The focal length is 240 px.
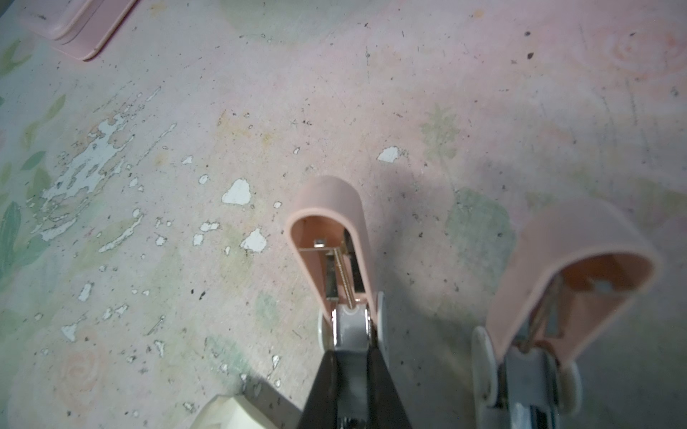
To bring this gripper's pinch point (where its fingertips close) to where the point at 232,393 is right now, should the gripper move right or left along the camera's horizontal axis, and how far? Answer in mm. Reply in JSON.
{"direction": "left", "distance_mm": 61}

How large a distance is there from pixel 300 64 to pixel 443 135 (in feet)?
0.380

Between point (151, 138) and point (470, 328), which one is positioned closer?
point (470, 328)

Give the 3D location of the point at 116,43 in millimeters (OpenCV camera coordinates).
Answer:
(-229, -166, 238)

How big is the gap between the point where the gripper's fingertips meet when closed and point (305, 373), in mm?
40

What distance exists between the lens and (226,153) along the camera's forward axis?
0.171 meters

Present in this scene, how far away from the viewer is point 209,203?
0.163 metres

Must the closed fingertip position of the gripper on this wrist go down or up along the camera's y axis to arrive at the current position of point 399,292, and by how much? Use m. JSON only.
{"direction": "up", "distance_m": 0.018}

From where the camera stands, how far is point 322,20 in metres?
0.184

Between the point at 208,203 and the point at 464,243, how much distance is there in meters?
0.160

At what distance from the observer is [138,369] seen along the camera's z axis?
143 mm

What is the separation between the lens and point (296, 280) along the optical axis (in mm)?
136

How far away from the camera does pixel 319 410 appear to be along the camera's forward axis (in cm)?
6.2

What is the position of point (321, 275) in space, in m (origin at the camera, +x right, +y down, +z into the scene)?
(-0.010, 0.018, 0.091)

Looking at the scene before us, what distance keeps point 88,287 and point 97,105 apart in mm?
158

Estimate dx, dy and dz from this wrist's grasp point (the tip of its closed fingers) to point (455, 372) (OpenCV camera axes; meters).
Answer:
(0.049, 0.012, 0.014)

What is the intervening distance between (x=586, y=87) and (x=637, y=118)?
0.027m

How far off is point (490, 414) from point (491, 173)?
0.336ft

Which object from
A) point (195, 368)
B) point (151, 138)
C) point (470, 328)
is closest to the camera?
point (470, 328)

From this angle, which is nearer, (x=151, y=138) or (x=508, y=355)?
(x=508, y=355)

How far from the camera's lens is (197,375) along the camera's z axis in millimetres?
134

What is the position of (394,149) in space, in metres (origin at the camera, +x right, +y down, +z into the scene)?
(0.027, -0.041, 0.143)

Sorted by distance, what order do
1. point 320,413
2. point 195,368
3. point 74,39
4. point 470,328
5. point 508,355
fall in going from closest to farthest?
1. point 320,413
2. point 508,355
3. point 470,328
4. point 195,368
5. point 74,39

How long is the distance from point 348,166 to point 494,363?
11.2 cm

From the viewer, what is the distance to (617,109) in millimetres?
122

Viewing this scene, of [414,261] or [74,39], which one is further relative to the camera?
[74,39]

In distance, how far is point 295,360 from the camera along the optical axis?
0.125 metres
